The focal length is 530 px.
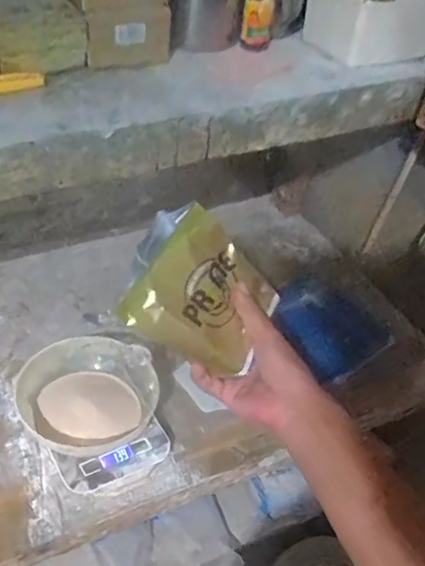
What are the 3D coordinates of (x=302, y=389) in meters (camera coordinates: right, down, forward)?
(0.084, 0.102, 0.499)

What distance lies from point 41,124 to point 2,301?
355 millimetres

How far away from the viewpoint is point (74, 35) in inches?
24.79

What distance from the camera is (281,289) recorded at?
911mm

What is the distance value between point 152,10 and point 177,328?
39.5 cm

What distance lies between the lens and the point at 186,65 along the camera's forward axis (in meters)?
0.711

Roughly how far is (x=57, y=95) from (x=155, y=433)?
1.335 feet

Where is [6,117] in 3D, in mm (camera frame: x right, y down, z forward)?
(-212, -165, 556)

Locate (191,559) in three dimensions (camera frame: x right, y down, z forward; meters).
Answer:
(-0.034, 0.468, 0.833)

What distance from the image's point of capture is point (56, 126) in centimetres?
54.6

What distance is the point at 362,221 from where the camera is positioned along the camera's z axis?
96.3 centimetres

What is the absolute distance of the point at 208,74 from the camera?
69.0 cm

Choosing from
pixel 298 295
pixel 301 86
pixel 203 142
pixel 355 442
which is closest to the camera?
pixel 355 442

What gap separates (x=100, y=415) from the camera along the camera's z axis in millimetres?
630

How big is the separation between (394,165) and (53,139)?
1.810 feet

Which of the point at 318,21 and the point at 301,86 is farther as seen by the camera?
the point at 318,21

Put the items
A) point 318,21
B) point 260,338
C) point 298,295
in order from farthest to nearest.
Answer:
point 298,295, point 318,21, point 260,338

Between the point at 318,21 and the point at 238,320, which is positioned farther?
the point at 318,21

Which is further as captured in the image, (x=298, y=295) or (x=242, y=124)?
(x=298, y=295)

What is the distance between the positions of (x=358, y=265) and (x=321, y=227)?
9.9cm

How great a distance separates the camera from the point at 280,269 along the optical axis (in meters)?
0.936

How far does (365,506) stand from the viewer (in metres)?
0.433

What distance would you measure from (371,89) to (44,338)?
1.787 feet
